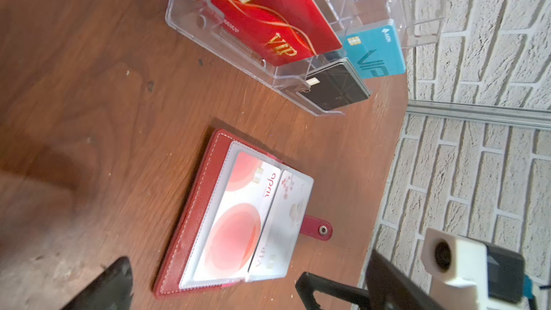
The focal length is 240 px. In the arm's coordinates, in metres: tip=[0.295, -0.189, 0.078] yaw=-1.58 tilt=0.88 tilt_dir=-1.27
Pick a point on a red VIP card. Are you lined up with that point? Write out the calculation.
Red VIP card: at (276, 20)
Going straight down, the gripper lands at: (157, 206)
Error right in the image ≈ 0.059 m
Error up in the image ≈ 0.098 m
Image right, in the arm's axes = (cos(yaw), sin(yaw)) = (cos(-1.58), sin(-1.58)) = (-0.009, -1.000)
Image up, in the arm's axes = (-sin(yaw), cos(yaw)) = (1.000, -0.009)
Move = error right × image right + error up × image up = 0.059 × (-0.009, -1.000) + 0.098 × (1.000, -0.009) = (0.097, -0.060) m
New position = tip + move = (0.295, -0.189) + (0.097, -0.060) = (0.392, -0.249) m
Length of the move = √(0.097² + (-0.060)²) = 0.114 m
Lined up (within 0.02 m)? 0.114 ≥ 0.02, so no
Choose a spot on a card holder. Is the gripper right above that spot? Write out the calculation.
Card holder: at (189, 238)
Going straight down, the gripper lands at: (157, 206)
Error right in the image ≈ 0.014 m
Error up in the image ≈ -0.025 m
Image right, in the arm's axes = (cos(yaw), sin(yaw)) = (cos(-1.58), sin(-1.58)) = (-0.009, -1.000)
Image up, in the arm's axes = (-sin(yaw), cos(yaw)) = (1.000, -0.009)
Move = error right × image right + error up × image up = 0.014 × (-0.009, -1.000) + (-0.025) × (1.000, -0.009) = (-0.025, -0.014) m
New position = tip + move = (0.295, -0.189) + (-0.025, -0.014) = (0.270, -0.203) m
Length of the move = √((-0.025)² + (-0.014)²) = 0.029 m
Lined up (within 0.02 m)? 0.029 ≥ 0.02, so no
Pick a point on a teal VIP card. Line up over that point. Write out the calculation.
Teal VIP card: at (373, 49)
Going straight down, the gripper lands at: (157, 206)
Error right in the image ≈ 0.156 m
Error up in the image ≈ 0.087 m
Image right, in the arm's axes = (cos(yaw), sin(yaw)) = (cos(-1.58), sin(-1.58)) = (-0.009, -1.000)
Image up, in the arm's axes = (-sin(yaw), cos(yaw)) = (1.000, -0.009)
Move = error right × image right + error up × image up = 0.156 × (-0.009, -1.000) + 0.087 × (1.000, -0.009) = (0.086, -0.157) m
New position = tip + move = (0.295, -0.189) + (0.086, -0.157) = (0.381, -0.346) m
Length of the move = √(0.086² + (-0.157)²) = 0.179 m
Already lined up (within 0.02 m)? 0.179 ≥ 0.02, so no
